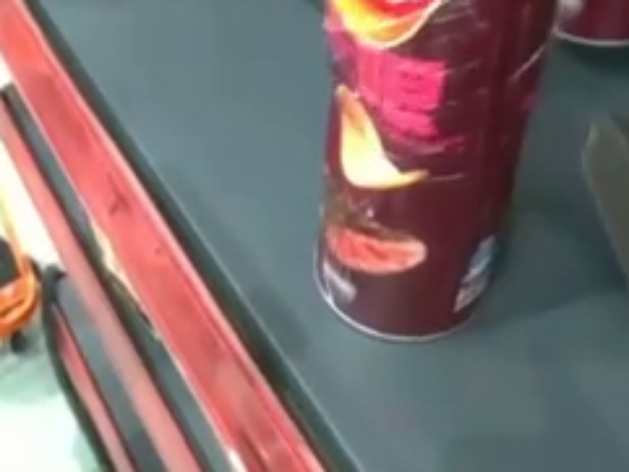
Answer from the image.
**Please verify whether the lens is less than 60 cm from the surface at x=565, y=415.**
yep

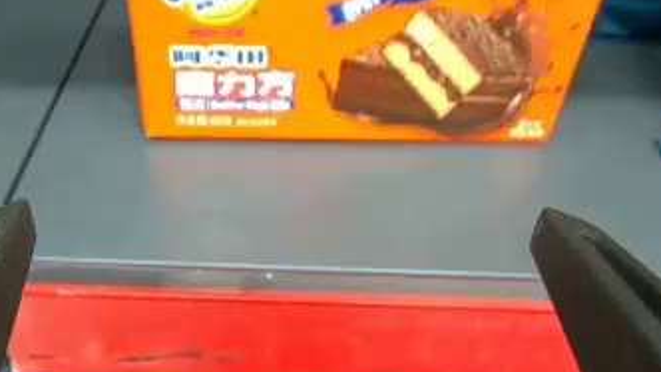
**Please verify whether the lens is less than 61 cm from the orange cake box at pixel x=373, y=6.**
yep

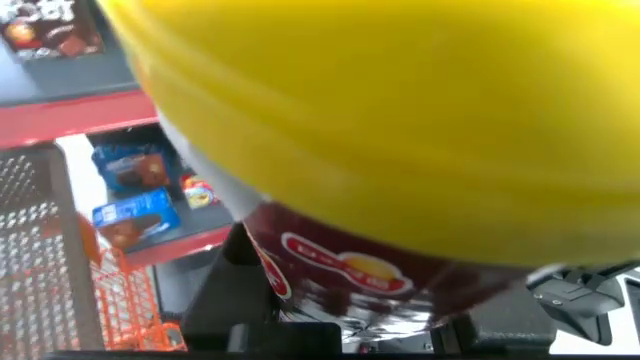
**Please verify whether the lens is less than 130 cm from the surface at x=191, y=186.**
yep

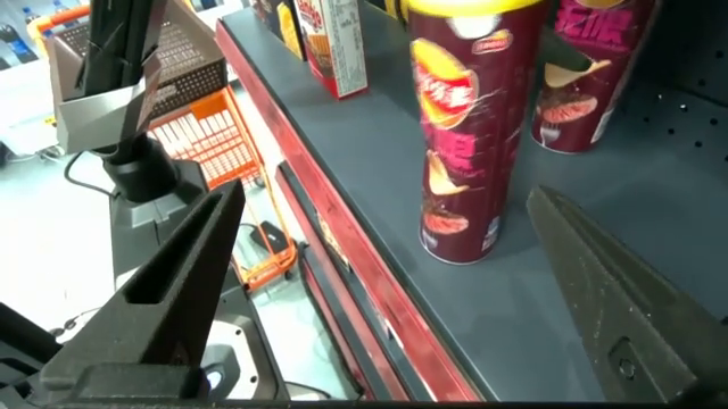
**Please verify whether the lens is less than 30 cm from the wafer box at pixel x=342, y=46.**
nope

